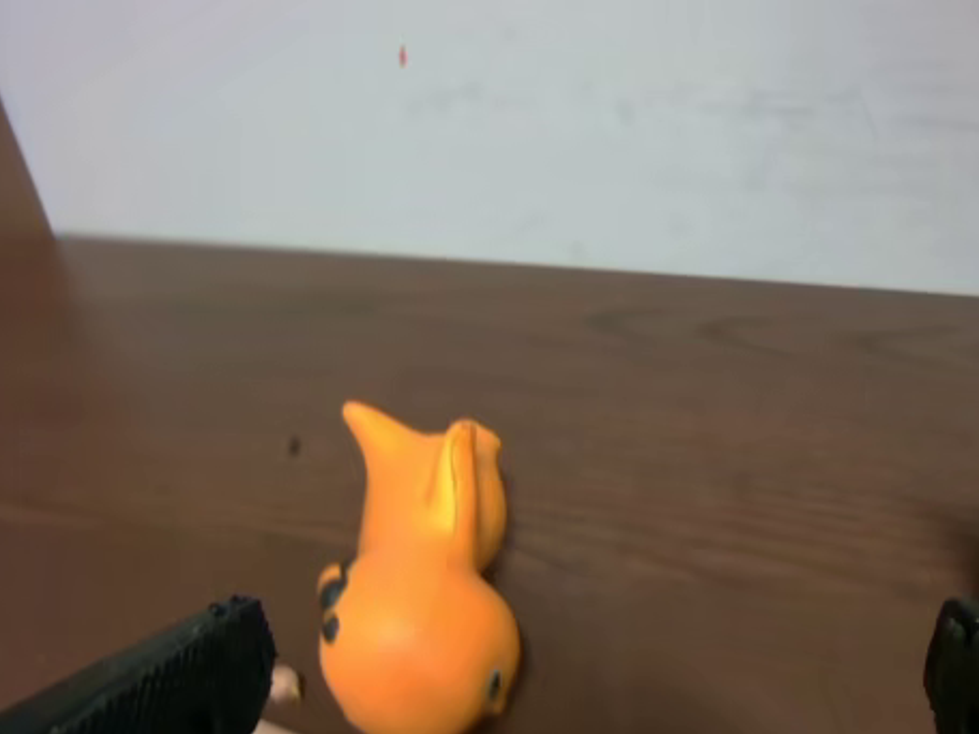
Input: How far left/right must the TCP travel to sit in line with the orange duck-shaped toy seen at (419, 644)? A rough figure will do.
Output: left 5 cm
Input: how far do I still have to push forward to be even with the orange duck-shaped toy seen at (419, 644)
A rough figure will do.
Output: about 9 cm
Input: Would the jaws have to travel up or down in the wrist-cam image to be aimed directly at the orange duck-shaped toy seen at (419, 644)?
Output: down
